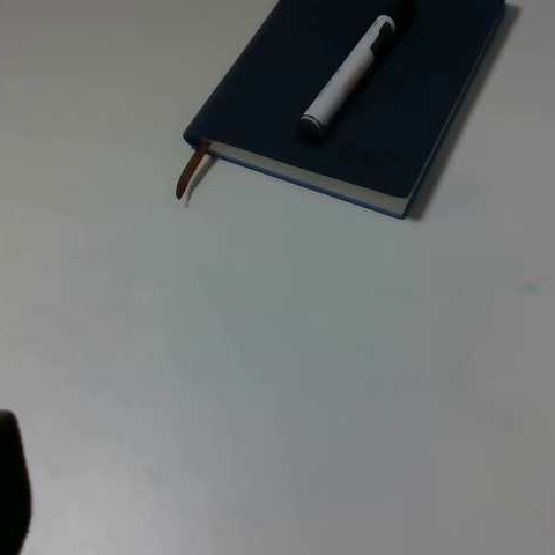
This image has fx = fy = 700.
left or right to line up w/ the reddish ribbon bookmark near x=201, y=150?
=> left
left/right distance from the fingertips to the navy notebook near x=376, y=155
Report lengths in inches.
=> 2.0 right
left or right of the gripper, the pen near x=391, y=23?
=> right
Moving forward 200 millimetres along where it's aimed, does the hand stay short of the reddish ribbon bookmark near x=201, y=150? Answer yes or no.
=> yes
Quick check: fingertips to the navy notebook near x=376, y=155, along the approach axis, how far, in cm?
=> 31.5
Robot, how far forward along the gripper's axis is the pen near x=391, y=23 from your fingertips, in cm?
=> 39.1
